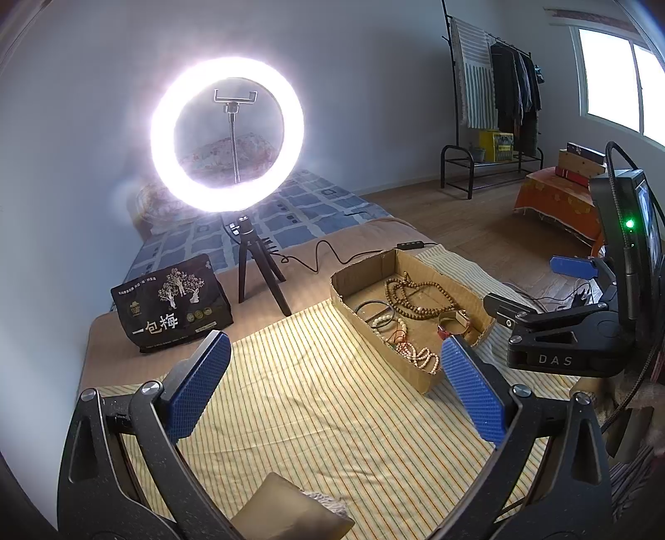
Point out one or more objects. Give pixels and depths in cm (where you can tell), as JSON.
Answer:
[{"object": "black bag", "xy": [173, 308], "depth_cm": 41.8}, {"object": "clothes rack", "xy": [495, 83], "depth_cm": 144.9}, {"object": "lit ring light", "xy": [227, 133]}]

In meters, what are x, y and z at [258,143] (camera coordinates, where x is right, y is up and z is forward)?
(-0.345, 0.547, 1.064)

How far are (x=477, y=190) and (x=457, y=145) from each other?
1.491 ft

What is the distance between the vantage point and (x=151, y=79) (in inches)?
37.01

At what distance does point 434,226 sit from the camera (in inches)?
56.28

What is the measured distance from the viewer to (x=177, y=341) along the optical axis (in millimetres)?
443

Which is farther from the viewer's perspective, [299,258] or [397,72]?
[397,72]

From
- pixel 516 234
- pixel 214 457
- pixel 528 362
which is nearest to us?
pixel 528 362

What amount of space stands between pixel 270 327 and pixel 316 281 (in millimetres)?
162

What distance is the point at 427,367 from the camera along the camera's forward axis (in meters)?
0.338

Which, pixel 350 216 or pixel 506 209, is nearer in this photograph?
pixel 350 216

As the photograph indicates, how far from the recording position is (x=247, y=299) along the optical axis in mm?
544

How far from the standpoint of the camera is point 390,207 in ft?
5.693

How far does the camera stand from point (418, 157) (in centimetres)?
202.5

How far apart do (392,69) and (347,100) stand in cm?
50.1

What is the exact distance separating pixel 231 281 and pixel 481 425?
2.062ft

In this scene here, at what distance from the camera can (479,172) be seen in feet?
6.828

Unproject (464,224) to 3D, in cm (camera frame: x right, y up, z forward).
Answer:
(80.4, 23.2, 141.1)
